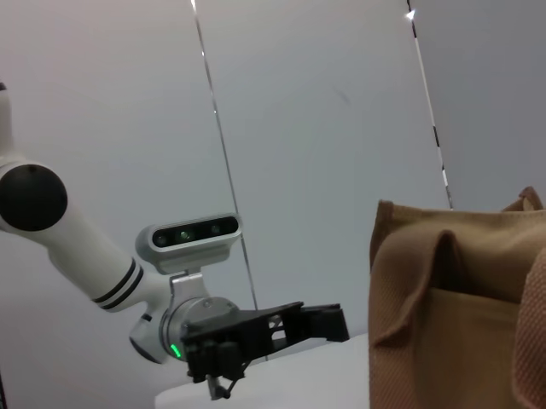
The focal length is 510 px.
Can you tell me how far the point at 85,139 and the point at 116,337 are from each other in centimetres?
33.1

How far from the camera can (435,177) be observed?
3.320 feet

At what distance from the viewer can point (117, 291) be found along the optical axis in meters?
0.55

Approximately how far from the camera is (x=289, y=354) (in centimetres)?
93.4

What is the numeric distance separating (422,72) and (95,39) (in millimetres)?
605

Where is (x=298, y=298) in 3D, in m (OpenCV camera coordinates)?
(0.035, 0.169, 0.939)

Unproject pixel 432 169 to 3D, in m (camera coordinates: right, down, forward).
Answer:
(0.301, -0.070, 1.012)

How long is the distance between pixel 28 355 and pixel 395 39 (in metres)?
0.85

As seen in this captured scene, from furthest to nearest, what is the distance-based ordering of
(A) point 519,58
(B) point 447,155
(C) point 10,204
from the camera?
1. (B) point 447,155
2. (A) point 519,58
3. (C) point 10,204

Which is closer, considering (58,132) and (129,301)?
(129,301)

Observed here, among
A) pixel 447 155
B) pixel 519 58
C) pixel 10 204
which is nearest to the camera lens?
pixel 10 204

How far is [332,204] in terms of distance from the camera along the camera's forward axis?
96.3cm

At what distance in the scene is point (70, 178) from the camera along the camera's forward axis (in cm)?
85.5

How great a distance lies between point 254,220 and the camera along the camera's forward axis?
92.7 cm

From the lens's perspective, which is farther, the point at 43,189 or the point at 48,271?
the point at 48,271

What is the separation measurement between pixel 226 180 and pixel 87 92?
272 mm

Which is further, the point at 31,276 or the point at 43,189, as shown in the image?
the point at 31,276

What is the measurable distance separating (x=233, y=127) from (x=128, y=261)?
426 mm

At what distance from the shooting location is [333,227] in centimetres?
96.2

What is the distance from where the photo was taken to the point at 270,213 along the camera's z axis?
36.76 inches

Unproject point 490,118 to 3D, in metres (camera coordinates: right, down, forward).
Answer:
(0.352, -0.146, 0.865)

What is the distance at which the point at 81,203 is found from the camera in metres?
0.86

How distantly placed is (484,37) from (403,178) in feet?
0.94
